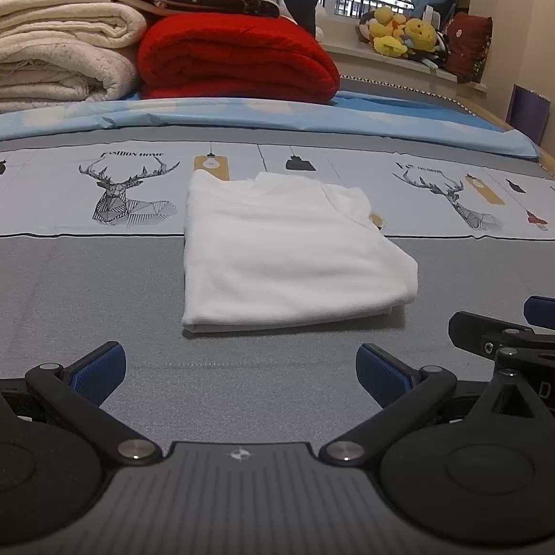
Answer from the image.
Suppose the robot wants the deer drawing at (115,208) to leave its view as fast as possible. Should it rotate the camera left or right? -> right
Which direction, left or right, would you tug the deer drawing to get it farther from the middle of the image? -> left
